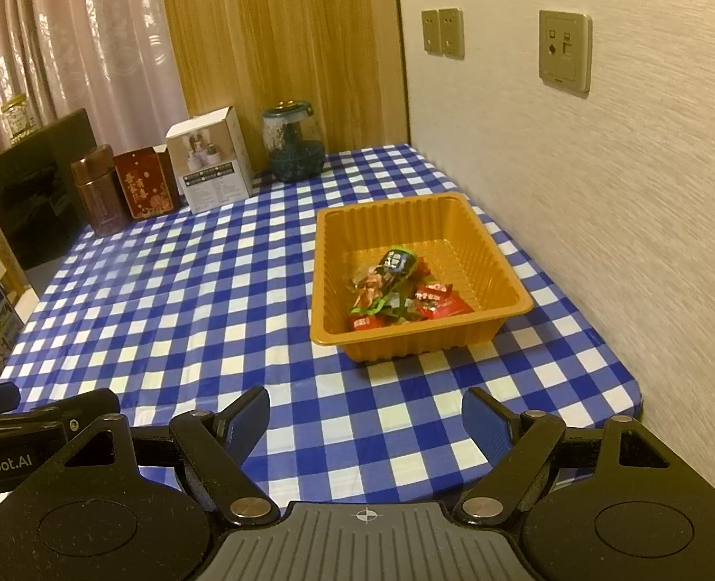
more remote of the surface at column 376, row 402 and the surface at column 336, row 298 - The surface at column 336, row 298
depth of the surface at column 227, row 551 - 1.8 inches
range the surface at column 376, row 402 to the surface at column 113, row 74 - 68.9 inches
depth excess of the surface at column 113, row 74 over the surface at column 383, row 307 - 33.1 inches
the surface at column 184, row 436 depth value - 3.0 inches
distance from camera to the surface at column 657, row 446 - 2.5 inches
